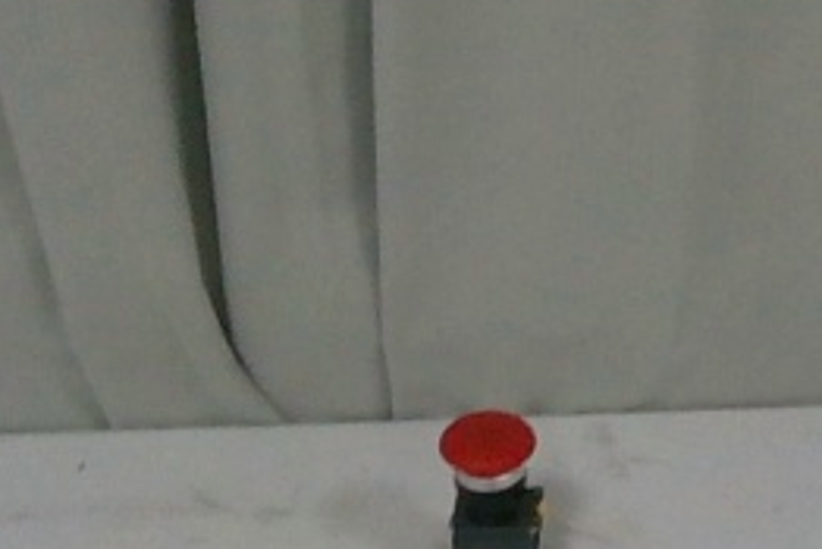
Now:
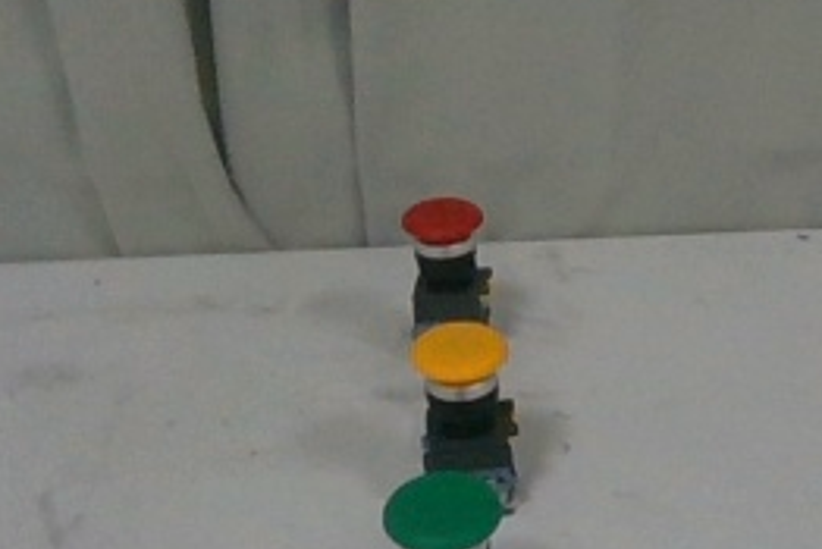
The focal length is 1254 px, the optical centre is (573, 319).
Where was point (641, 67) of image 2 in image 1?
[717, 239]
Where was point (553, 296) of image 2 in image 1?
[609, 500]
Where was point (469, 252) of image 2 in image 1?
[517, 482]
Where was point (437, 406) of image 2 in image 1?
out of view
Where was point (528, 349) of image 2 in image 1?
out of view
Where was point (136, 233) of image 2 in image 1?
[126, 407]
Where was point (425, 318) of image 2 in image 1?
out of view
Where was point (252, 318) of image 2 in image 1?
[260, 524]
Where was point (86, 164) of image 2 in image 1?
[67, 338]
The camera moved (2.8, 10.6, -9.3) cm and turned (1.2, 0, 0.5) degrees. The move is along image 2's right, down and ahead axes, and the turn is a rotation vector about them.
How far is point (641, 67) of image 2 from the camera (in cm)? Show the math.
Same point in image 1: (717, 239)
Lens distortion: small
Corrected for the turn = (717, 239) rotated by (-1.2, 0, -0.5) degrees = (716, 264)
Shift in y = 264 − 67 = 197 px
Pixels from centre = 264 − 319 = -55 px
Depth = (focal length × move down − pixels from centre × move ahead) / shift = (1254 × 10.6 − (-55) × (-9.3)) / 197 = (13292.4 − 511.5) / 197 = 12780.9 / 197 = 64.9 cm
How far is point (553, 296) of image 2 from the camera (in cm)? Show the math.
Same point in image 1: (609, 500)
Lens distortion: small
Corrected for the turn = (609, 500) rotated by (-1.2, 0, -0.5) degrees = (611, 527)
Shift in y = 527 − 296 = 231 px
Pixels from centre = 527 − 319 = 208 px
Depth = (focal length × move down − pixels from centre × move ahead) / shift = (1254 × 10.6 − 208 × (-9.3)) / 231 = (13292.4 − (-1934.4)) / 231 = 15226.8 / 231 = 65.9 cm
